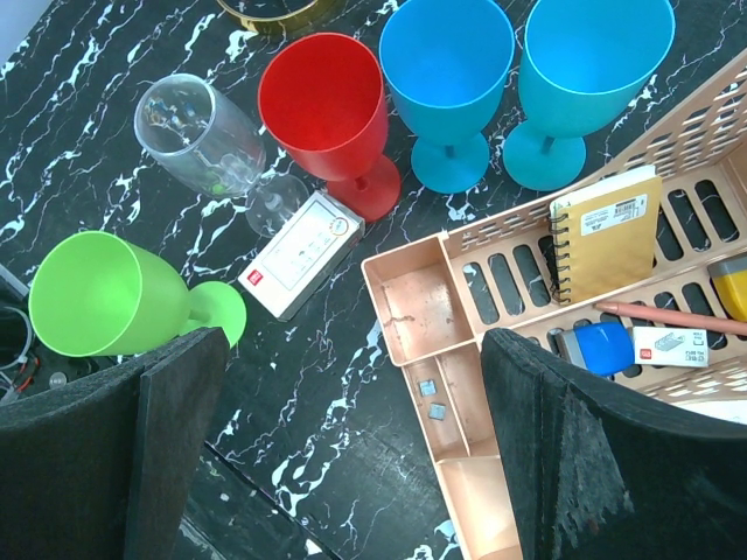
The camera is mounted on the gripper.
Question: how long is the small white box at (x=299, y=257)
Report lengths in mm. Leave out the unit.
Answer: 115

Question: Test: the small white box at (x=299, y=257) width greater than 47 mm? (yes/no)
Answer: Yes.

Question: What's nearer the camera in this picture, the small white box at (x=299, y=257) or the notebook at (x=602, y=221)?
Answer: notebook

